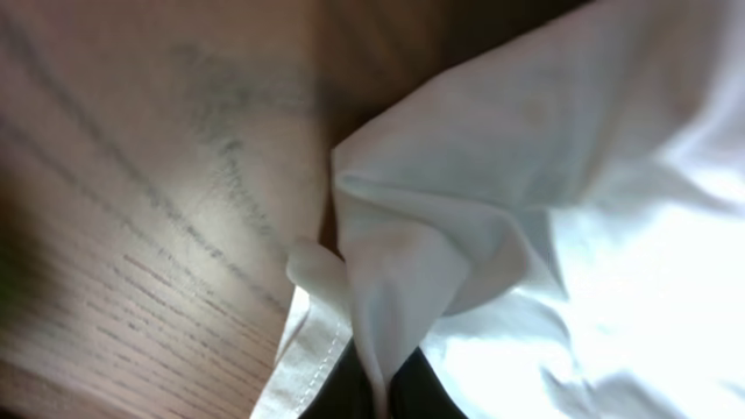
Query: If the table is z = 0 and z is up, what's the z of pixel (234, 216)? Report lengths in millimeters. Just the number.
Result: 0
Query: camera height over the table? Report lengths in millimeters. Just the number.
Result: 119
